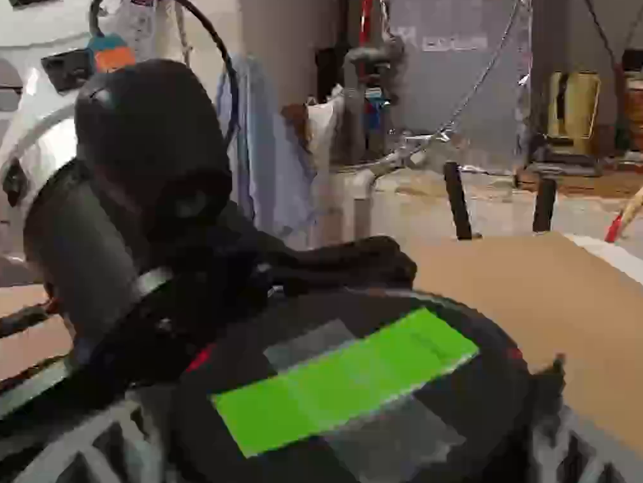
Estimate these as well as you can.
* **real length of the green strip (inches):** 1.8
* **camera-to-green strip distance (inches):** 4.3
